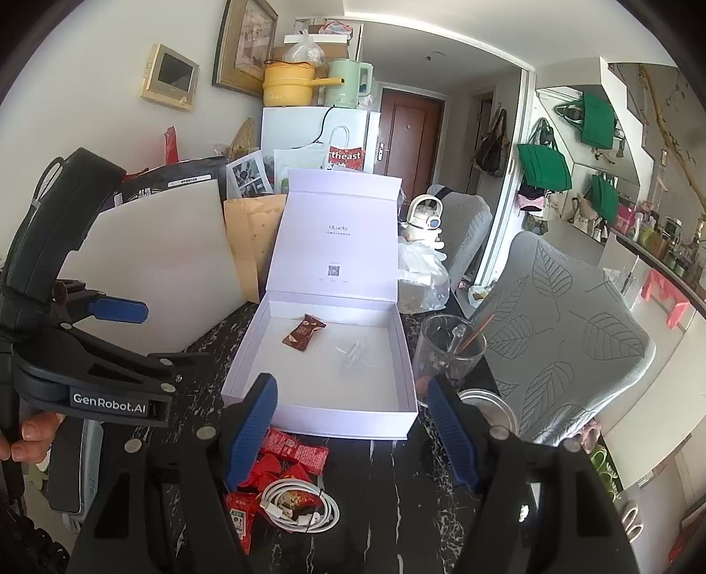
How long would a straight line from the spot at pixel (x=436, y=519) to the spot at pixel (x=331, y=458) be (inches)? 5.6 in
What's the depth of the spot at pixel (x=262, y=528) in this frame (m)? 0.195 m
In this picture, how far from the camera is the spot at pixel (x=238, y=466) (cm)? 6.9 cm
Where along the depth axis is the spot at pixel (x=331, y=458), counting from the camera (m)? 0.279 m
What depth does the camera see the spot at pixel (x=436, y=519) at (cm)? 21.8 cm
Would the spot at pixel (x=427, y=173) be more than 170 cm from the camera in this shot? Yes
